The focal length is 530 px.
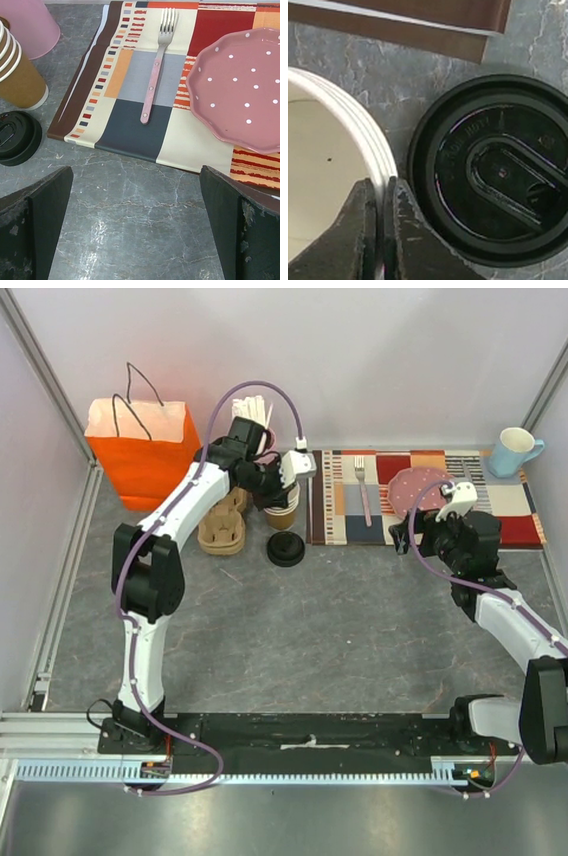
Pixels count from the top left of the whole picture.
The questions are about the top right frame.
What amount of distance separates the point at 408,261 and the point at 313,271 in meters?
0.02

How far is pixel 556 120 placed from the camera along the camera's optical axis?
241 millimetres

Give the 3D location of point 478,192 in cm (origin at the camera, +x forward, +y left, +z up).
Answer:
(24.3, -2.2, -2.4)

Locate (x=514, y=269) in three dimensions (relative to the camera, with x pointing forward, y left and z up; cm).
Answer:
(27.5, -4.3, -6.6)

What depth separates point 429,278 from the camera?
0.08m

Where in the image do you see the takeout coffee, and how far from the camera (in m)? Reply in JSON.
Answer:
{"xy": [505, 169], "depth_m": 0.245}

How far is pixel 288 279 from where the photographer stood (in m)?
0.08

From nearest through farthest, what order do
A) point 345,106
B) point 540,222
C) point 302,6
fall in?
point 345,106 < point 540,222 < point 302,6

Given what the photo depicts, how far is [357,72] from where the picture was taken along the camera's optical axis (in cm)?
26.6

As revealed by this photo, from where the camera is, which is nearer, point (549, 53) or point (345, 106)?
point (345, 106)

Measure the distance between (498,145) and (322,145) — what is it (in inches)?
3.49

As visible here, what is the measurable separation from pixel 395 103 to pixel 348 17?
0.162 feet

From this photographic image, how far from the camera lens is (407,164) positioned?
10.02 inches

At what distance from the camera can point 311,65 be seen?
0.876 ft

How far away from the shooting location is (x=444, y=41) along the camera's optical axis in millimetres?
261

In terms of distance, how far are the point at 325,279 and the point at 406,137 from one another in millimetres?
190

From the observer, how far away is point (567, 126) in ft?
0.79
